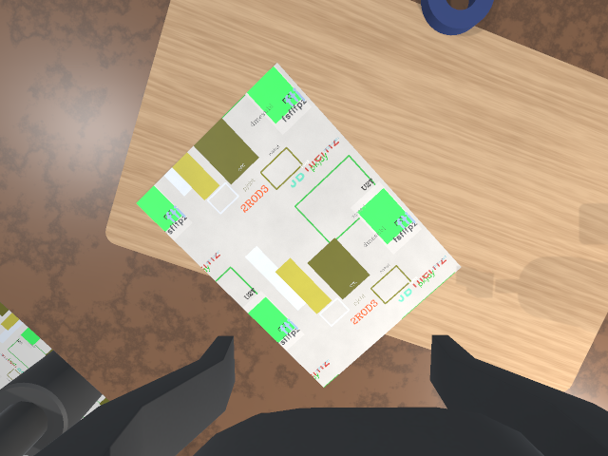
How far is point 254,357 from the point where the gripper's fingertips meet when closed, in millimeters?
328

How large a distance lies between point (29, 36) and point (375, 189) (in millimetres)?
384

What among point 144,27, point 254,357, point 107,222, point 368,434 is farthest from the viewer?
point 254,357

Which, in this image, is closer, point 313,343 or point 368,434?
point 368,434

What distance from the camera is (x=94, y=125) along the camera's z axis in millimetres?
396

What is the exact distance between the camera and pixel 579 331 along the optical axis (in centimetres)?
44.0

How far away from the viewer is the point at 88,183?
0.404 metres

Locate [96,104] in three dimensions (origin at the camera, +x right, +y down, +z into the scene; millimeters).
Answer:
(-214, -128, 392)

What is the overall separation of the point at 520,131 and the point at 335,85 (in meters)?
0.202

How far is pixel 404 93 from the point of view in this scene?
0.396 meters

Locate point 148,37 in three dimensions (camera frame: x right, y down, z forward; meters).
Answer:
(-0.157, -0.192, 0.384)

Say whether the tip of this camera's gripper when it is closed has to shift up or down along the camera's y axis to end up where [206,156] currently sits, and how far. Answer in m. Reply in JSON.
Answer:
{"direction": "up", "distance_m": 0.122}

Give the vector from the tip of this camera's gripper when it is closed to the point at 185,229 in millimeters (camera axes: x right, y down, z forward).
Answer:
(-139, -44, 279)

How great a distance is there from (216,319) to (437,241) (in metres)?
0.263

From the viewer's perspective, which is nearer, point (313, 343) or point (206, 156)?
point (206, 156)

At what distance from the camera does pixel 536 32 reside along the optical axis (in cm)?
39.0

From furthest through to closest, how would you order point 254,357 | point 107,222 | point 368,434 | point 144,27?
point 254,357
point 107,222
point 144,27
point 368,434

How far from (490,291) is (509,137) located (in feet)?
0.559

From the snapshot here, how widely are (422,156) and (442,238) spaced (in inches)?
3.69

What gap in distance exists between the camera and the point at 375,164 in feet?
1.335

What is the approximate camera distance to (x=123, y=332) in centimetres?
43.0

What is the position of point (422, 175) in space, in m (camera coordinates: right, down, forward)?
(0.127, -0.057, 0.409)

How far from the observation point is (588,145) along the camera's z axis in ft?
1.339

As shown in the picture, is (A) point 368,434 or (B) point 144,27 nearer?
(A) point 368,434

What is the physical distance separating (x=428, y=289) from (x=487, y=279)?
6.7cm

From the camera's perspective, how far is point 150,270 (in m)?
0.420

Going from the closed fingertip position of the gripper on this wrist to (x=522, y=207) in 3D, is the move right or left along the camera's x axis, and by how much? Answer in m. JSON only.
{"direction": "right", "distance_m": 0.229}
